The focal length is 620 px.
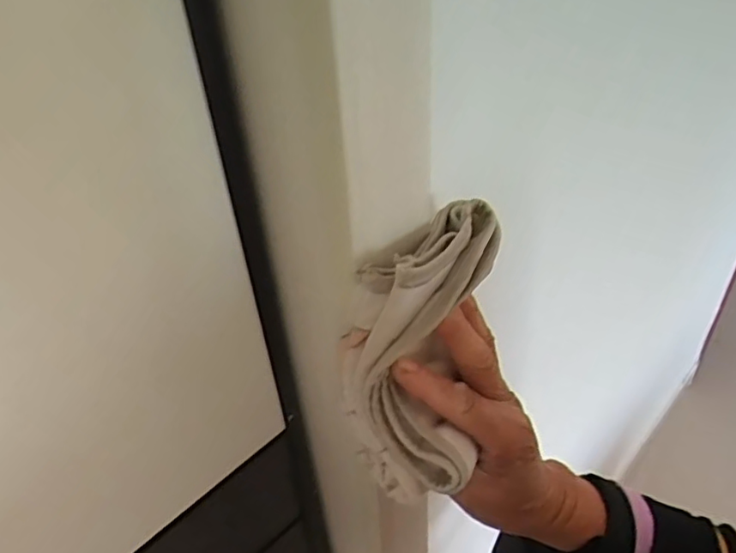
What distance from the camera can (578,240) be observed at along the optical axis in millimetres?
1668

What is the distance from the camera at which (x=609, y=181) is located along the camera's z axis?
56.08 inches

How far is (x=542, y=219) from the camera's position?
1.59m

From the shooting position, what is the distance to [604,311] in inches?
73.89

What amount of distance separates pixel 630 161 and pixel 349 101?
127.9cm

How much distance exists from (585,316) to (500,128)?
962 millimetres

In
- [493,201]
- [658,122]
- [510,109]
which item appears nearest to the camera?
[510,109]

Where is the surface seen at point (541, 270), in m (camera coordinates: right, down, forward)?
(0.505, -0.016, 1.789)

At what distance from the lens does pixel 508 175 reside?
4.496 ft

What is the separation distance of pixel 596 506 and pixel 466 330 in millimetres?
157

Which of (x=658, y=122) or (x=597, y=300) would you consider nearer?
(x=658, y=122)

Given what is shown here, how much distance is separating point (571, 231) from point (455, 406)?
4.649ft

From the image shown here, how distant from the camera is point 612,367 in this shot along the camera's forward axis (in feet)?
6.66

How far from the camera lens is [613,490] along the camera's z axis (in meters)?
0.39

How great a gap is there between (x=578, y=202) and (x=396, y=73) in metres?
1.38

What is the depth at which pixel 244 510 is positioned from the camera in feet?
1.31

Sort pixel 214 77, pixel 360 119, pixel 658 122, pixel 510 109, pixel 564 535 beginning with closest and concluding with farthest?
pixel 360 119, pixel 214 77, pixel 564 535, pixel 510 109, pixel 658 122

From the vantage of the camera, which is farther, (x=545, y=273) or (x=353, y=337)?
(x=545, y=273)

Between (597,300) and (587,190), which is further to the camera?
(597,300)

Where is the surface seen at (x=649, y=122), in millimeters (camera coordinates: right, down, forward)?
(536, -293, 1170)

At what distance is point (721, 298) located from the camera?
1.77 m

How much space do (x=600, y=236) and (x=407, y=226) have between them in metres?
1.50

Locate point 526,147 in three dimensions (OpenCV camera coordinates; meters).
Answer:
(0.320, -0.261, 1.245)
